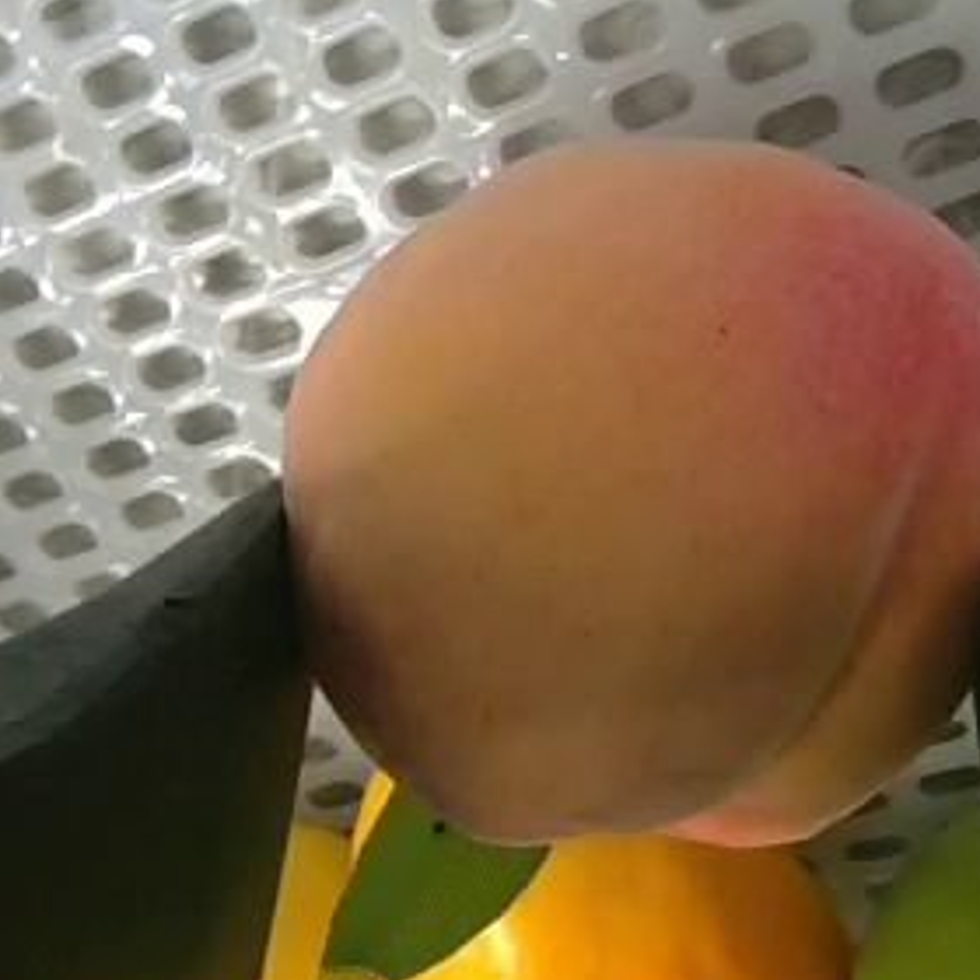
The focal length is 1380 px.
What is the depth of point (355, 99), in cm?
17.3
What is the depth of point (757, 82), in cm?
16.8
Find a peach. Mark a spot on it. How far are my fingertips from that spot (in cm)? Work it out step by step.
Where the fingertips would meet: pixel (646, 521), depth ≈ 14.9 cm
Peach: pixel (663, 446), depth ≈ 11.2 cm
Ahead = object depth - fingertip depth = 11.2 - 14.9 = -3.7 cm
Right of the fingertips ≈ 0.3 cm
Down from the fingertips ≈ -1.1 cm
Distance = sqrt(ahead^2 + right^2 + down^2) = sqrt((-3.7)^2 + 0.3^2 + (-1.1)^2) = 3.9 cm
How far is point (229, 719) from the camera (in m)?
0.11
